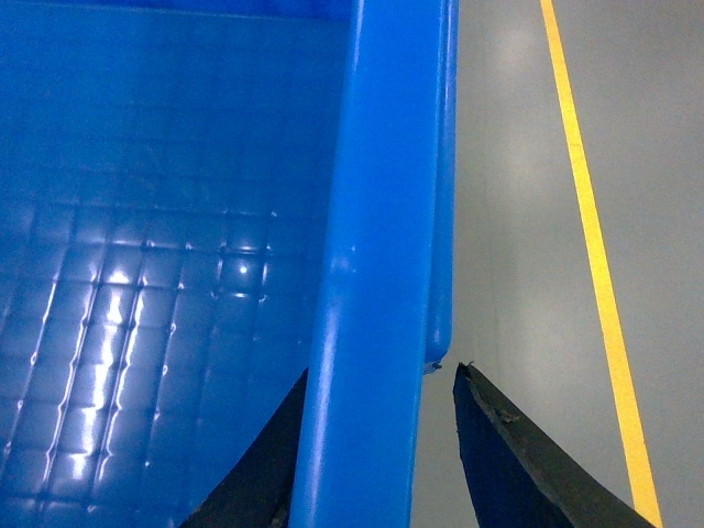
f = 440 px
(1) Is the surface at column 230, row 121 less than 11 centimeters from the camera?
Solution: No
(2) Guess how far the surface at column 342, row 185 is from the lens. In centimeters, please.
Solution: Approximately 7.3 centimeters.
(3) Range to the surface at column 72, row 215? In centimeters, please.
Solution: Maybe 24.2 centimeters.
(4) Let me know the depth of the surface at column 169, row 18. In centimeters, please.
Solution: The surface at column 169, row 18 sits about 26.1 centimeters away.
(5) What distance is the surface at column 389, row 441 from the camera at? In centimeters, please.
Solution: I'd estimate 6.7 centimeters.
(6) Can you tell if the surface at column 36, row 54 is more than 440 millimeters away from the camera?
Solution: No
